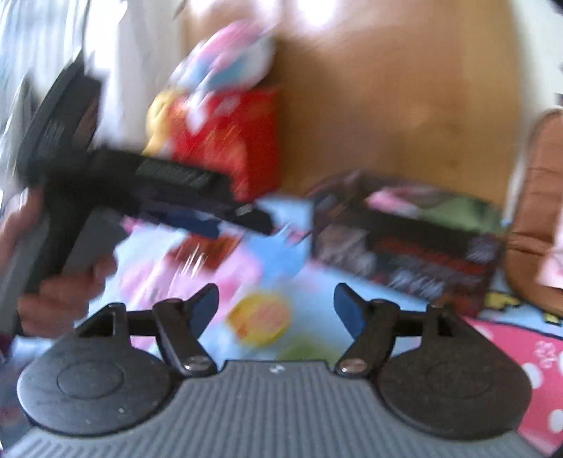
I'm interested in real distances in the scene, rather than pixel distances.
d(the point at [399, 389], the point at [409, 227]) - 183 mm
true distance the point at [306, 18] to the point at [375, 110] - 205 mm
the point at [375, 110] distance to camera - 348 mm
the point at [407, 362] vs the point at [409, 227] nearer camera - the point at [407, 362]
Distance (the point at [304, 297], the point at [407, 362]) - 181 mm
proximity winner the point at [399, 389] vs the point at [304, 297] - the point at [399, 389]
the point at [119, 309] camera range - 77 mm
depth reading for the point at [306, 18] - 342 mm
